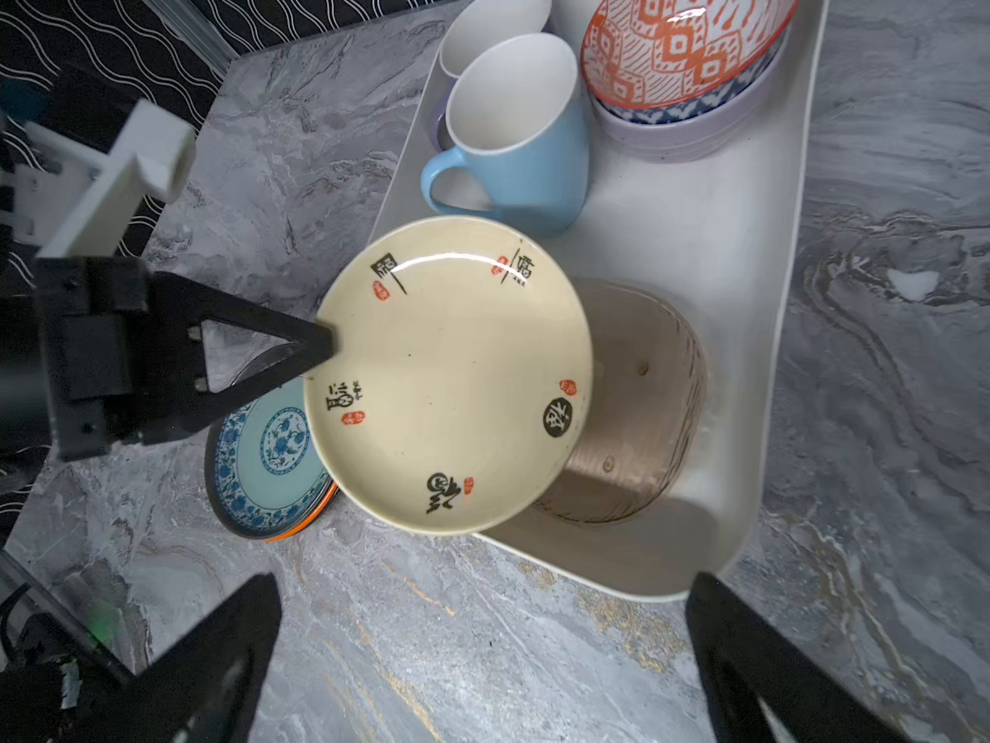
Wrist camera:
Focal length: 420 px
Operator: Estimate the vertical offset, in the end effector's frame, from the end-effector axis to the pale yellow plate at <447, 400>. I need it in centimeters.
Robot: You'd move 3.1 cm down.
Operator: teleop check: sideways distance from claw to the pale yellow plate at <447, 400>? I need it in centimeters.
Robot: Looks like 1.6 cm left.
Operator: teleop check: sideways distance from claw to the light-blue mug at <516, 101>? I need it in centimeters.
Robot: Looks like 2.8 cm right.
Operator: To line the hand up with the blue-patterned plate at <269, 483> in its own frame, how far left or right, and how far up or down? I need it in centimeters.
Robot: You'd move 17.7 cm left and 16.0 cm down.
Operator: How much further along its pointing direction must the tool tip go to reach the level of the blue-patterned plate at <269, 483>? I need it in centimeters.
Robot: Still 21.3 cm.
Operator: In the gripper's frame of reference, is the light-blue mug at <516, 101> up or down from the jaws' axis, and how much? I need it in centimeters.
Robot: Move the gripper 10.7 cm up.
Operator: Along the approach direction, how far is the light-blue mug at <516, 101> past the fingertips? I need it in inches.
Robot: 10.6 in forward.
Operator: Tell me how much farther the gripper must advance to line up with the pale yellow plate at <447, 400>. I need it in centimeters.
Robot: Around 12.9 cm to go.
